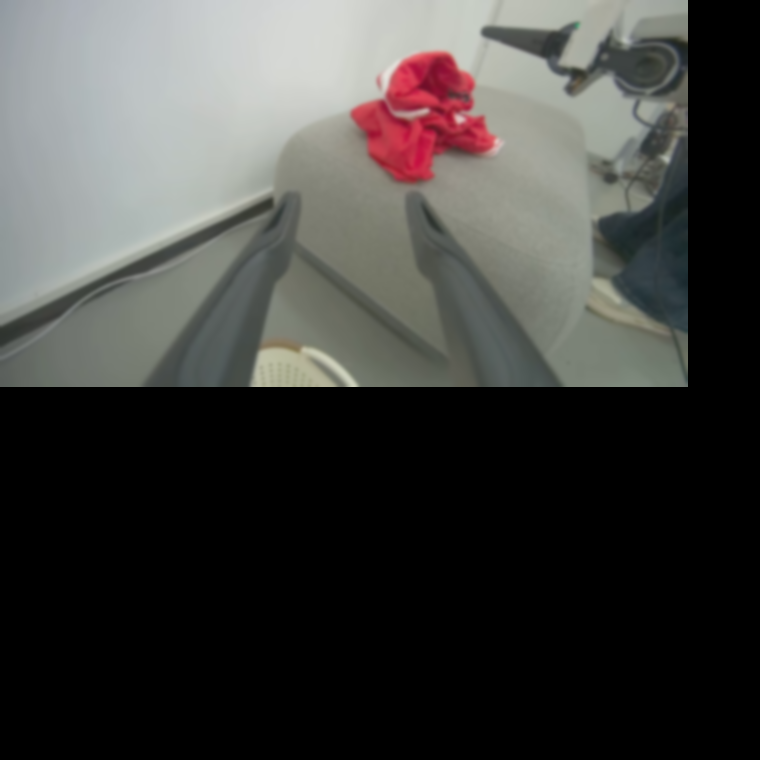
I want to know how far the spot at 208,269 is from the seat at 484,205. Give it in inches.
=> 21.0
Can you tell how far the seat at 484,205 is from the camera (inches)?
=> 13.5
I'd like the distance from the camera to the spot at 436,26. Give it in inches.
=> 39.8
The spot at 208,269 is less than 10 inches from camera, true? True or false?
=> false
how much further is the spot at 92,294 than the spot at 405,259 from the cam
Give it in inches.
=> 2.9
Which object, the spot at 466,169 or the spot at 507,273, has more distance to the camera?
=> spot at 466,169
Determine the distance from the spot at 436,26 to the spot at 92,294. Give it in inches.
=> 50.6
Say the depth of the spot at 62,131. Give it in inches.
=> 13.1
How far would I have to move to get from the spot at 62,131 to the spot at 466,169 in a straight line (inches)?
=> 22.5
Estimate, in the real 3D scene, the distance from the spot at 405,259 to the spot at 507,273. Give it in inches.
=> 4.9
